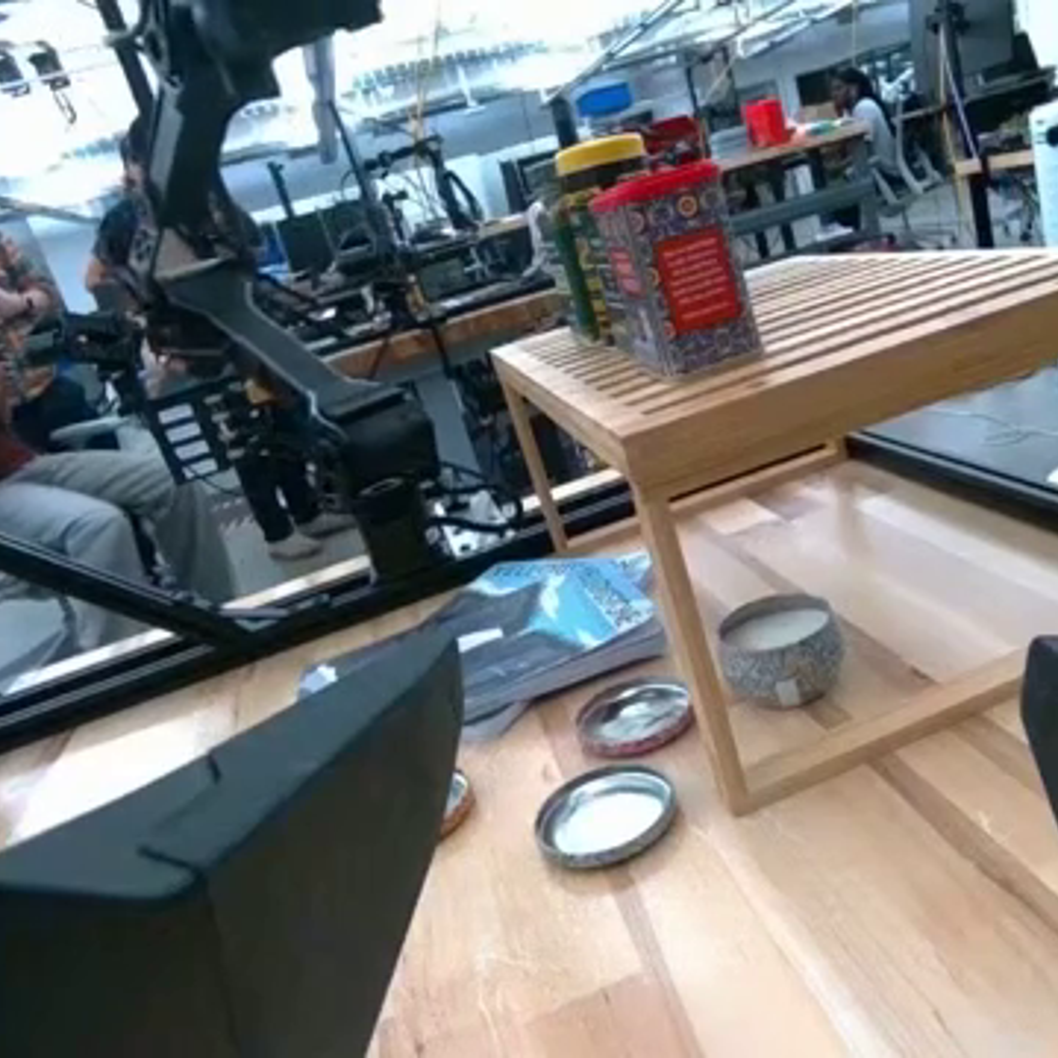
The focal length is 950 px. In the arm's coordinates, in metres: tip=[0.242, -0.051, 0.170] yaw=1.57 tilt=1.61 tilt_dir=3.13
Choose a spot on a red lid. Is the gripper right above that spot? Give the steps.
Red lid: at (668, 180)
Spot straight below the gripper: below the picture
Error right in the picture ~ 0.009 m
Error up in the picture ~ 0.298 m
Picture right, in the arm's axes = (cos(yaw), sin(yaw)) = (cos(1.57), sin(1.57)) = (0.001, 1.000)
Picture up, in the arm's axes = (-sin(yaw), cos(yaw)) = (-1.000, 0.001)
Move = error right * picture right + error up * picture up = 0.009 * (0.001, 1.000) + 0.298 * (-1.000, 0.001) = (-0.298, 0.009) m
New position = tip + move = (0.242, -0.051) + (-0.298, 0.009) = (-0.056, -0.042) m
Distance to move = sqrt((-0.298)**2 + 0.009**2) = 0.298 m
Lined up (within 0.02 m)? 0.298 >= 0.02, so no
